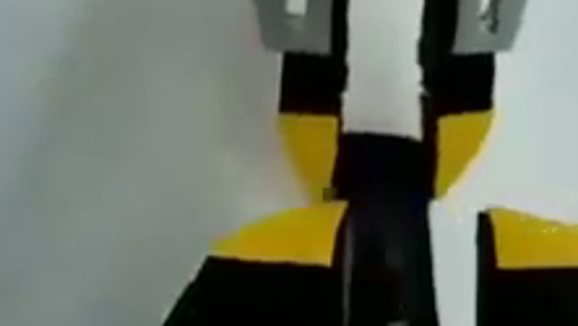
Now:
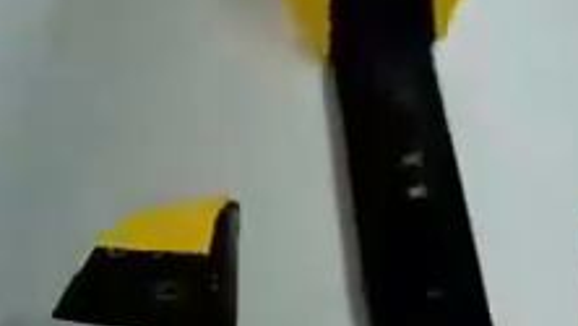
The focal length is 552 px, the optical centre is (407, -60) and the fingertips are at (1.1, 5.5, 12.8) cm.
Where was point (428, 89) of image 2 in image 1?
[419, 249]
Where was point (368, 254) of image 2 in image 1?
out of view
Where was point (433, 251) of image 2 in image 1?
out of view
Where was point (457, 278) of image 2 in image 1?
out of view
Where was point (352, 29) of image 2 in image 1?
[352, 181]
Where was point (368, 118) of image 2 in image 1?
[357, 281]
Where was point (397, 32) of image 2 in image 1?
[395, 187]
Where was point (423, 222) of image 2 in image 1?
out of view
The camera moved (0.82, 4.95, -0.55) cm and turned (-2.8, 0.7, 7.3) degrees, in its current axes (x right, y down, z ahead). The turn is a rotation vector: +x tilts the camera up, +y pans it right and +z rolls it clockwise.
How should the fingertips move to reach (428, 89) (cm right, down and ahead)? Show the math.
Same point in image 1: (419, 249)
Lens distortion: too large to triangulate
Depth by eye ≈ 19.6 cm
Right of the camera = (x - centre x) × depth / focal length = (428 - 407) × 19.6 / 552 = 0.7 cm
Down from the camera = (y - centre y) × depth / focal length = (89 - (-60)) × 19.6 / 552 = 5.3 cm
From the fingertips = (right, down, depth) - fingertips = (0.7, 5.3, 19.6) - (1.1, 5.5, 12.8) = (-0.4, -0.2, 6.8) cm
If I closed now, would that point be between the fingertips? no
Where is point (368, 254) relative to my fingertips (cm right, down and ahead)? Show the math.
Same point in image 1: out of view, so can't triangulate
Depth by eye ≈ 15.3 cm
Right of the camera ≈ -1.2 cm
Down from the camera ≈ 9.8 cm
From the fingertips = (right, down, depth) - fingertips = (-1.2, 9.8, 15.3) - (1.1, 5.5, 12.8) = (-2.3, 4.3, 2.5) cm
If I closed now, would that point be between the fingertips? no
